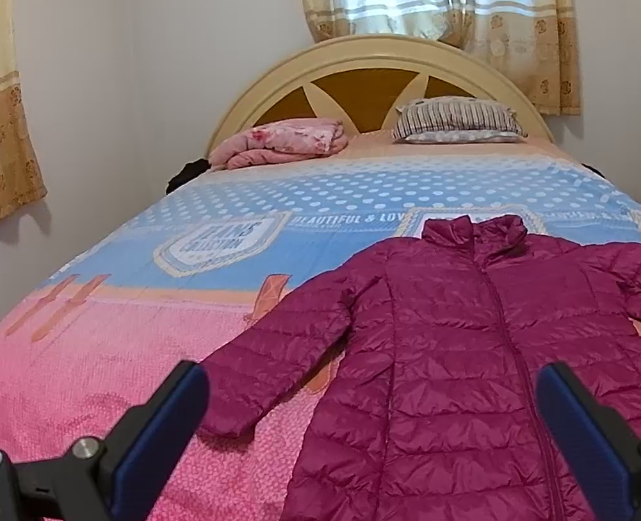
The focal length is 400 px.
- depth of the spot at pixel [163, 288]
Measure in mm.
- 729 mm
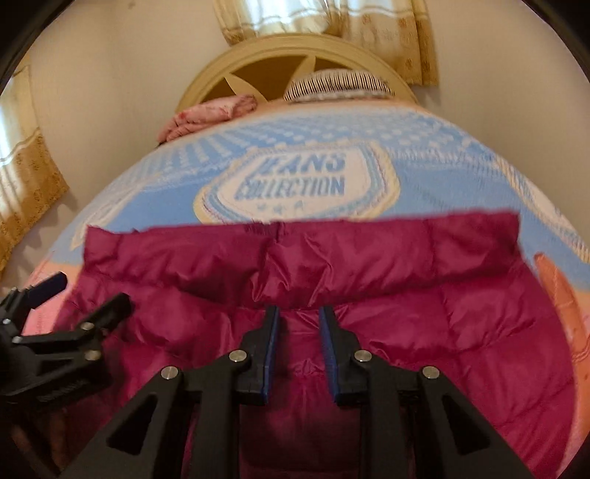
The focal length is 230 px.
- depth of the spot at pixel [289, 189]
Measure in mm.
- 318 mm
